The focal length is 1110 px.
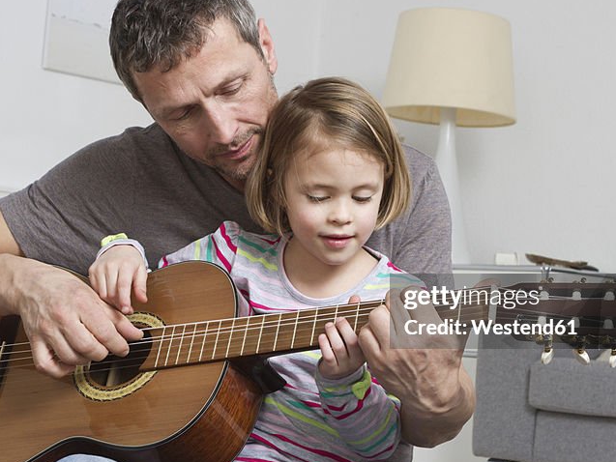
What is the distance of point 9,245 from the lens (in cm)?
164

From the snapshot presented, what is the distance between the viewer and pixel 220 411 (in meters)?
1.22

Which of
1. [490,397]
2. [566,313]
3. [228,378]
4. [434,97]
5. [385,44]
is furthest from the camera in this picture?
[385,44]

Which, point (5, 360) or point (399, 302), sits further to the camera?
point (5, 360)

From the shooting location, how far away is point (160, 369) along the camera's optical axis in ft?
4.31

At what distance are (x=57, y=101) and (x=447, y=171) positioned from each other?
1417 mm

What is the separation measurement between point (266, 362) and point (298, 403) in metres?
0.06

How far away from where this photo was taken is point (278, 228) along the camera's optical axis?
4.58 ft

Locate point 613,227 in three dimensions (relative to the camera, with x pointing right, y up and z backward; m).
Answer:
(1.03, 0.01, -3.75)

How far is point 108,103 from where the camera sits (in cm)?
413

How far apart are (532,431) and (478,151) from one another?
140 centimetres

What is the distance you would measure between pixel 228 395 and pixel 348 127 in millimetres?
346

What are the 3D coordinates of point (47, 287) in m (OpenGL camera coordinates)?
(-0.33, -0.07, -1.40)

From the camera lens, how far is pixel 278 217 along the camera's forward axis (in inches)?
55.0

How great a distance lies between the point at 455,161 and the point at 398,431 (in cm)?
267

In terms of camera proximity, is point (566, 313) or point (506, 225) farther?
point (506, 225)

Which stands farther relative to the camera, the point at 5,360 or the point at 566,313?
the point at 5,360

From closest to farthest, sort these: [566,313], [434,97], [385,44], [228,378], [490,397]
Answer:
[566,313], [228,378], [490,397], [434,97], [385,44]

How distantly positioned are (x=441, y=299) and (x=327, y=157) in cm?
27

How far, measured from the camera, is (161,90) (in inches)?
59.5

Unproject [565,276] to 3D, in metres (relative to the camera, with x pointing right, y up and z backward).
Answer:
(0.27, -0.05, -1.19)

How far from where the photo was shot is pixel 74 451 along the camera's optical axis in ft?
4.22

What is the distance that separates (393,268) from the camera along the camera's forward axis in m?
1.36
